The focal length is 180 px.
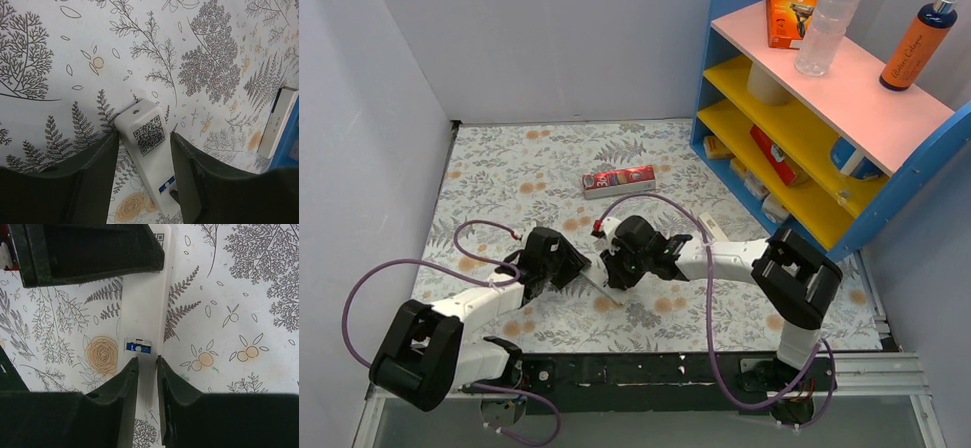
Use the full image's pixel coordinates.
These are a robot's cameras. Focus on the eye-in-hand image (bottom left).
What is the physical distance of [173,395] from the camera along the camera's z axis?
0.07 meters

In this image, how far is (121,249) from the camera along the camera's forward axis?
103 millimetres

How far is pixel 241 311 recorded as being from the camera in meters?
0.15

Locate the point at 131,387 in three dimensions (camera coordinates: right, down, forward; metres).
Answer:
(-0.010, 0.026, 0.095)

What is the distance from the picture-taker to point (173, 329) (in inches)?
6.38

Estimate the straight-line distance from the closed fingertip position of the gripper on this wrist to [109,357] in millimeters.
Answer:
52

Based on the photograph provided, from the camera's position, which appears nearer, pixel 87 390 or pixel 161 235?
pixel 161 235

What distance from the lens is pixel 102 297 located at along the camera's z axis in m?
0.18

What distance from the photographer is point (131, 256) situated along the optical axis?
0.11 m

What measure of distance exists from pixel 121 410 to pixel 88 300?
139mm

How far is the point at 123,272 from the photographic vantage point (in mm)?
108

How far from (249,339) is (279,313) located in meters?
0.03

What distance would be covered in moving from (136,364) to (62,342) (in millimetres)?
108

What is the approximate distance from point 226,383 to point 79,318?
152 millimetres

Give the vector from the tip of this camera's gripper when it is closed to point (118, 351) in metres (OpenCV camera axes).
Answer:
(-0.025, -0.008, 0.009)

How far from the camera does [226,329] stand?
0.494 ft

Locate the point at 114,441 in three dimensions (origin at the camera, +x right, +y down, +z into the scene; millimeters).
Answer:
(-13, 37, 66)

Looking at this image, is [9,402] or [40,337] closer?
[9,402]

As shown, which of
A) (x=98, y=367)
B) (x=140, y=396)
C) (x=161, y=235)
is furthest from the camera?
(x=98, y=367)

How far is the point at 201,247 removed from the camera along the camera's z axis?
0.480 feet

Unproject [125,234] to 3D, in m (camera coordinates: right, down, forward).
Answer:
(-0.013, -0.057, 0.101)

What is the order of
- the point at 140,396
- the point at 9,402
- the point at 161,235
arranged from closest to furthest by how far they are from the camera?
1. the point at 9,402
2. the point at 161,235
3. the point at 140,396

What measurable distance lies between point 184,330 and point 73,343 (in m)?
0.12

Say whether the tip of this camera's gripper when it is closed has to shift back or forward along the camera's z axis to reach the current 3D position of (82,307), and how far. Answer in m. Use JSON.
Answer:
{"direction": "forward", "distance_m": 0.034}

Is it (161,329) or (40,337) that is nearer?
(161,329)

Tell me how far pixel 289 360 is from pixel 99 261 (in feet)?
0.51

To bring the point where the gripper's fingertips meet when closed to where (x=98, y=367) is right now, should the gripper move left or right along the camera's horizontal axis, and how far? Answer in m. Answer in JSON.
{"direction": "left", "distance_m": 0.051}
